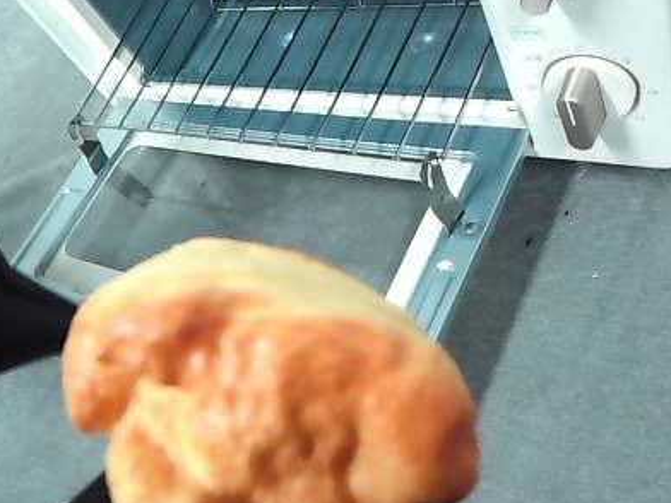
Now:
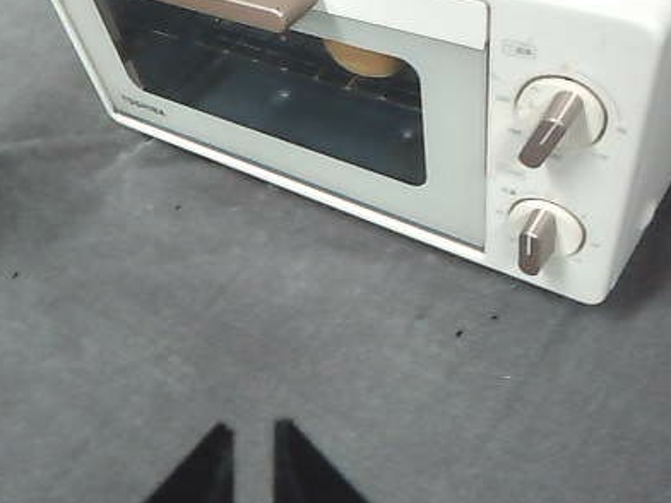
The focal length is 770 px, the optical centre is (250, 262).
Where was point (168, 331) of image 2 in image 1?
hidden
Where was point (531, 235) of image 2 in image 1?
[569, 100]
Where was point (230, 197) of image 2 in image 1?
[255, 161]
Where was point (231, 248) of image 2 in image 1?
[266, 213]
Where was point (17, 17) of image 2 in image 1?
[28, 46]
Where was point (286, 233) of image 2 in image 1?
[319, 182]
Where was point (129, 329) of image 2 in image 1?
hidden
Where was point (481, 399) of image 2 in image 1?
[567, 307]
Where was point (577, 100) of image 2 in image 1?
out of view
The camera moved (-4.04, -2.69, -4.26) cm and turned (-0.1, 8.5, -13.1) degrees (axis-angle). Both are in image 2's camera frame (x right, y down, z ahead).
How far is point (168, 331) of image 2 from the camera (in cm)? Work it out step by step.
Same point in image 1: hidden, so can't triangulate
Depth by eye ≈ 48.0 cm
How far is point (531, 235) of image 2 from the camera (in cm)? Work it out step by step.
Same point in image 1: (569, 100)
Lens distortion: small
With the camera's turn undone = (569, 100) rotated by (0.1, -8.5, 13.1) degrees = (470, 167)
Disparity in y = 167 - 235 = -68 px
Pixels from centre = 167 - 262 = -95 px
Depth = (focal length · move down - pixels from centre · move ahead) / disparity = (770 · (-2.69) - (-95) · (-4.26)) / (-68) = (-2071.3 - 404.7) / (-68) = -2476 / (-68) = 36.4 cm
